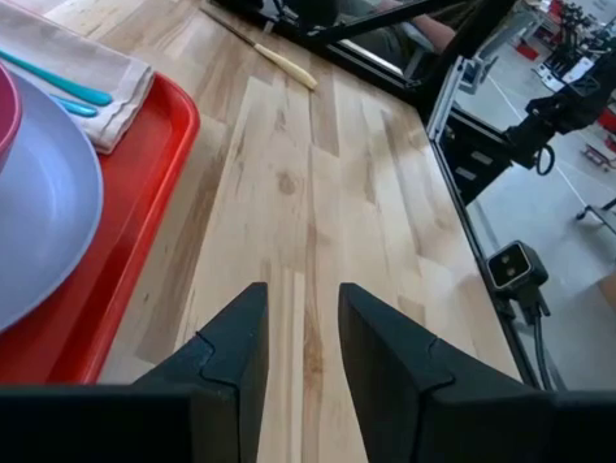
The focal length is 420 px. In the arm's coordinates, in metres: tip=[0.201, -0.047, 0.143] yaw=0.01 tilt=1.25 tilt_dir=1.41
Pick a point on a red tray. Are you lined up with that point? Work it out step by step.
Red tray: pixel (52, 347)
Spot straight below the gripper: below the image
Offset right in the image: about -0.066 m
Offset up in the image: about 0.058 m
Image right, in the arm's axes = (cos(yaw), sin(yaw)) = (cos(0.01), sin(0.01)) = (1.000, 0.010)
Image up, in the arm's axes = (-sin(yaw), cos(yaw)) = (-0.010, 1.000)
Move = offset right * image right + offset up * image up = -0.066 * (1.000, 0.010) + 0.058 * (-0.010, 1.000) = (-0.067, 0.057) m
New position = tip + move = (0.201, -0.047) + (-0.067, 0.057) = (0.134, 0.010) m
Length of the move = sqrt((-0.067)^2 + 0.057^2) = 0.088 m
Lined up (within 0.02 m)? 0.088 >= 0.02, so no
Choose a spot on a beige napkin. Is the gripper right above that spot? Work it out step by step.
Beige napkin: pixel (0, 25)
Spot straight below the gripper: below the image
Offset right in the image: about -0.213 m
Offset up in the image: about 0.318 m
Image right, in the arm's axes = (cos(yaw), sin(yaw)) = (cos(0.01), sin(0.01)) = (1.000, 0.010)
Image up, in the arm's axes = (-sin(yaw), cos(yaw)) = (-0.010, 1.000)
Move = offset right * image right + offset up * image up = -0.213 * (1.000, 0.010) + 0.318 * (-0.010, 1.000) = (-0.216, 0.316) m
New position = tip + move = (0.201, -0.047) + (-0.216, 0.316) = (-0.015, 0.269) m
Length of the move = sqrt((-0.216)^2 + 0.316^2) = 0.383 m
Lined up (within 0.02 m)? 0.383 >= 0.02, so no
